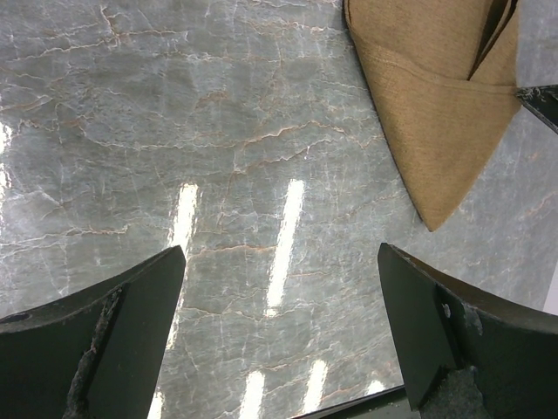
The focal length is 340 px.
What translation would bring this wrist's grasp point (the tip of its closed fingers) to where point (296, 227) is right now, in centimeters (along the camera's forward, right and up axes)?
(15.6, 1.3, 0.4)

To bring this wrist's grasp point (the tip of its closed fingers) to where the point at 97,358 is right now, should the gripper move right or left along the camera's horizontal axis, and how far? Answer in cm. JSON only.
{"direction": "left", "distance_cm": 4.3}

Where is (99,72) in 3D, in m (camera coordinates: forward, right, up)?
(0.200, -0.108, 0.082)

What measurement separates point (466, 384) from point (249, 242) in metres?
0.215

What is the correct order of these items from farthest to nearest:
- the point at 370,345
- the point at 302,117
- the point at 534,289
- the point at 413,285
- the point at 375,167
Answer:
1. the point at 534,289
2. the point at 370,345
3. the point at 375,167
4. the point at 302,117
5. the point at 413,285

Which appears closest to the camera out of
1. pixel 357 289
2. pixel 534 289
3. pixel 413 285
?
pixel 413 285

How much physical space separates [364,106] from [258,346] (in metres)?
0.243

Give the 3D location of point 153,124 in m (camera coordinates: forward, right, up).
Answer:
(0.222, -0.085, 0.056)

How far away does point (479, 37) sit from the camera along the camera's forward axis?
1.301 ft

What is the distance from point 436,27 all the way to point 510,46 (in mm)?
129

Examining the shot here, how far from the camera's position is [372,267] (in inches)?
14.88

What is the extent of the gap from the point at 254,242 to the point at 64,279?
0.135 m

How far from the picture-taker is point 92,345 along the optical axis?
0.079m

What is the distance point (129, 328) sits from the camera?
98 millimetres

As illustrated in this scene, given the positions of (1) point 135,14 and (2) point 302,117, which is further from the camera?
(2) point 302,117

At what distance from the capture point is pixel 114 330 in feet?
0.292

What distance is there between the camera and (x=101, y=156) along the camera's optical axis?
209 millimetres

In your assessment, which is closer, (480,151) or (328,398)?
(328,398)

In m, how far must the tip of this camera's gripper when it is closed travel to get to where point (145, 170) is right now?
0.126

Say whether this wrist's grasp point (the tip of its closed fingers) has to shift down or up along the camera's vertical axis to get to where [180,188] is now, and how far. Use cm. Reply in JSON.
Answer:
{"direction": "up", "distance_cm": 3.4}

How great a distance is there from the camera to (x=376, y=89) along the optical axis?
320mm

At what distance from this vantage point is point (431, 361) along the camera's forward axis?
9.7 cm

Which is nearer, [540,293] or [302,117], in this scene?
[302,117]

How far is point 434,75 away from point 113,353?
15.33 inches

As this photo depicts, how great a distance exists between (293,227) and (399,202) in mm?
146

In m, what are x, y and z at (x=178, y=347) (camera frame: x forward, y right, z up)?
(0.265, -0.082, -0.107)

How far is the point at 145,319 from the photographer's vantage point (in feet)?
0.354
